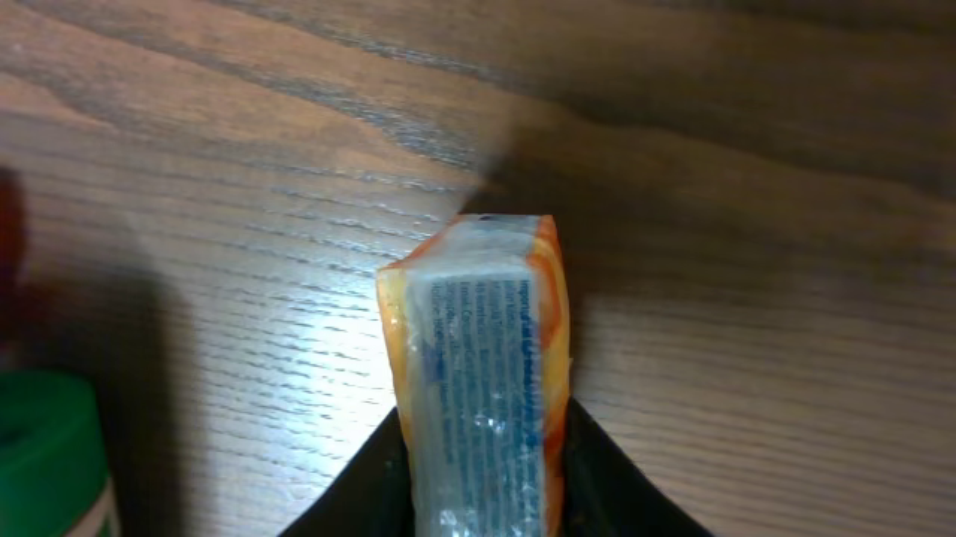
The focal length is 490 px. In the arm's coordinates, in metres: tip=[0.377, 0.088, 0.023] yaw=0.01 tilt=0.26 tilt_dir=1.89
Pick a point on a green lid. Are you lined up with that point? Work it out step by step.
Green lid: pixel (51, 442)
Going straight down, the gripper lands at: (472, 444)
Offset right in the picture: about -0.099 m
Offset up in the picture: about -0.009 m
Picture right, in the arm's axes = (cos(yaw), sin(yaw)) = (cos(0.01), sin(0.01)) = (1.000, 0.010)
Picture up, in the arm's axes = (-sin(yaw), cos(yaw)) = (-0.010, 1.000)
Move = offset right * picture right + offset up * picture up = -0.099 * (1.000, 0.010) + (-0.009) * (-0.010, 1.000) = (-0.099, -0.010) m
New position = tip + move = (0.377, 0.088) + (-0.099, -0.010) = (0.278, 0.078) m
Length of the move = sqrt((-0.099)^2 + (-0.010)^2) = 0.100 m
Lined up (within 0.02 m)? 0.100 >= 0.02, so no
